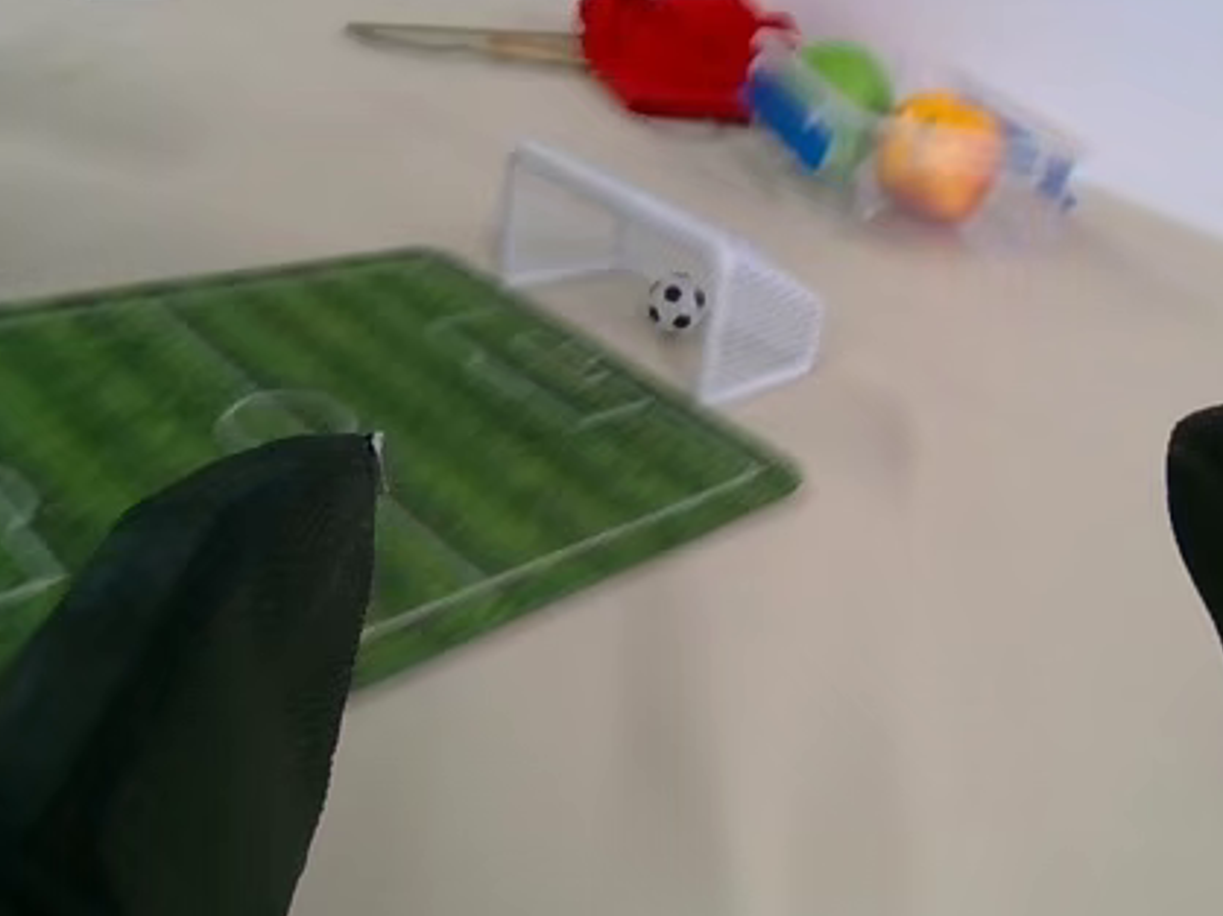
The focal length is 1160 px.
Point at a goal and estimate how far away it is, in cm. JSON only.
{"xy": [659, 264], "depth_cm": 49.1}
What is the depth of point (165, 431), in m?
0.316
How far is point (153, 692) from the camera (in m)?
0.061
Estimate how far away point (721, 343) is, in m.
0.392
